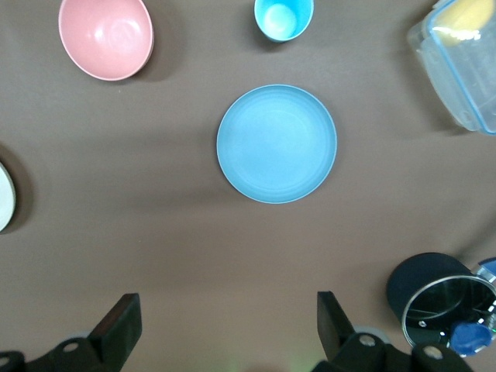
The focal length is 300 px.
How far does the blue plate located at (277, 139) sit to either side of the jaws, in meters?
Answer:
0.062 m right.
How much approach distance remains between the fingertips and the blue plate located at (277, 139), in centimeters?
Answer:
About 36.4 cm.
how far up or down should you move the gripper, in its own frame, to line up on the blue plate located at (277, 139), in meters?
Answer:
0.101 m up.
